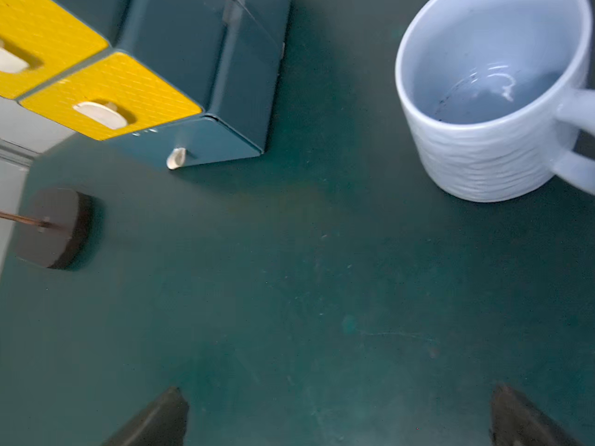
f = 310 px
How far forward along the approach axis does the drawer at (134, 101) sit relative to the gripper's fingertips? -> ~8.9 inches
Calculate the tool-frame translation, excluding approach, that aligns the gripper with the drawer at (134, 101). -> 6.8 inches left; 2.4 inches up
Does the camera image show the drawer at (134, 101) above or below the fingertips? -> above
